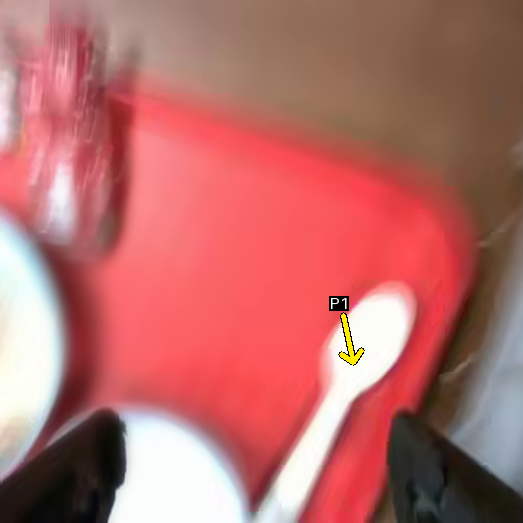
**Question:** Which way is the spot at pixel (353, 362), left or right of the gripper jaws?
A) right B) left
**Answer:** A

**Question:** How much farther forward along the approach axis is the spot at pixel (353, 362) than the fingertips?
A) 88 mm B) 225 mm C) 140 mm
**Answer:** C

